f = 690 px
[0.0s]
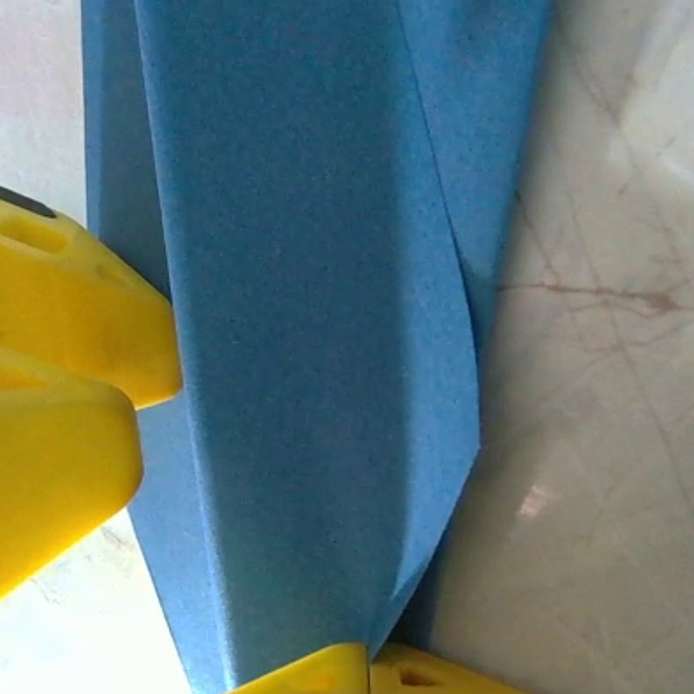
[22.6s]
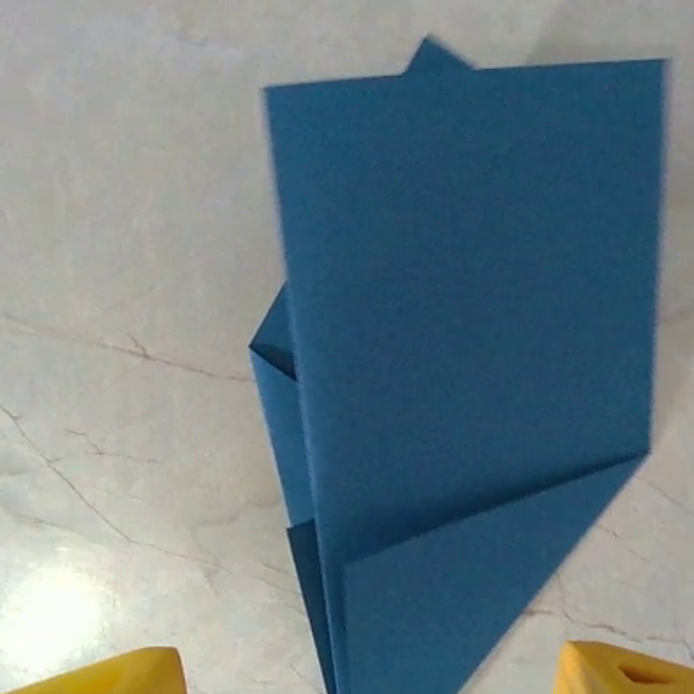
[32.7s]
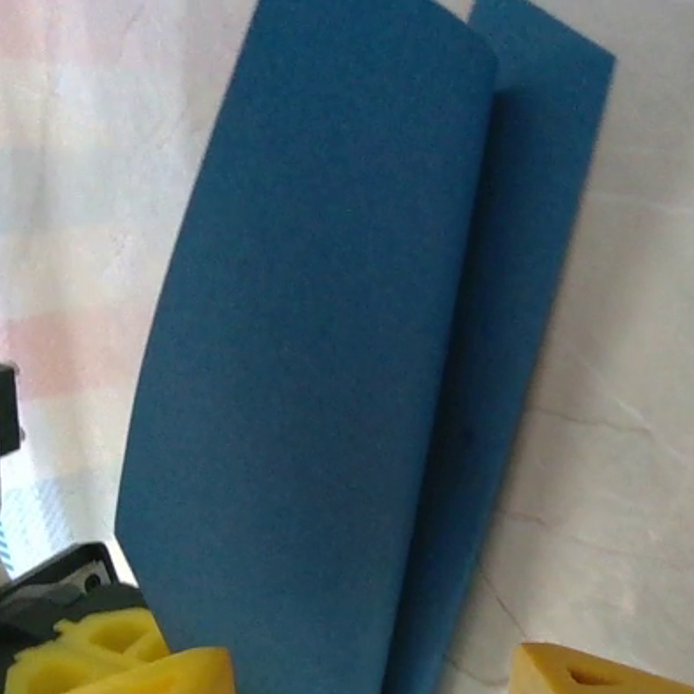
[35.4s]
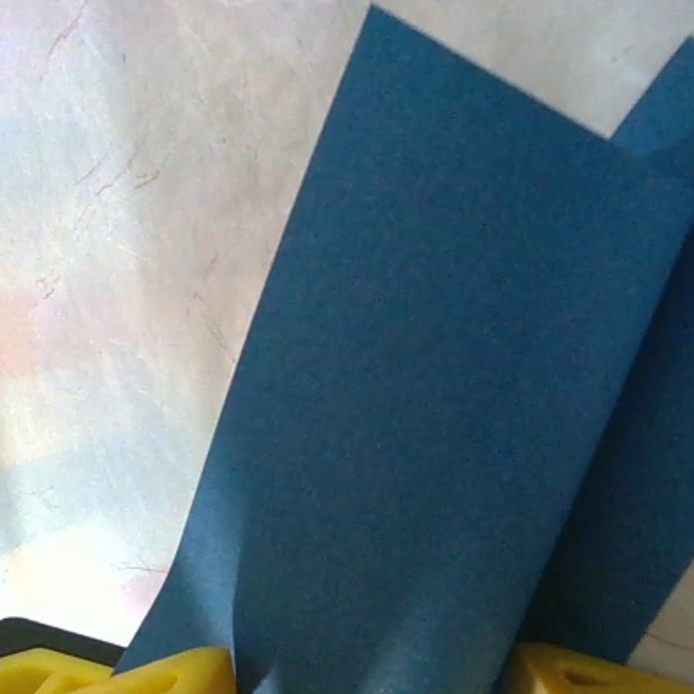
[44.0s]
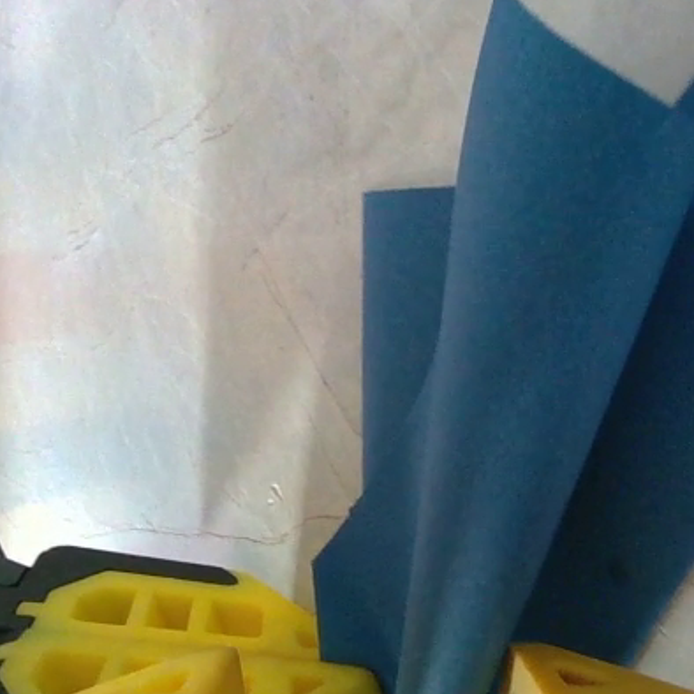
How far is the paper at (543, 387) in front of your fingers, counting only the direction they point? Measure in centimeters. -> 0.6
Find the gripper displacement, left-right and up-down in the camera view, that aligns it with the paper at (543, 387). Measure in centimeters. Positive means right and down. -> (2.0, -4.1)
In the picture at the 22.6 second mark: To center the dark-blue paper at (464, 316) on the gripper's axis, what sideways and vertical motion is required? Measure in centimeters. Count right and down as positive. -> (2.2, -2.4)
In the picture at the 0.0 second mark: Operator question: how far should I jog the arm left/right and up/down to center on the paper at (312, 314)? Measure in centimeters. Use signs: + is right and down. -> (-0.7, -4.8)
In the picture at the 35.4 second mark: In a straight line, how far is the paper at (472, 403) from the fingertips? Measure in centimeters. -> 4.2
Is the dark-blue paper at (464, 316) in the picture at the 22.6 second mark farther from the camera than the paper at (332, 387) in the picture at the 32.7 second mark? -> Yes
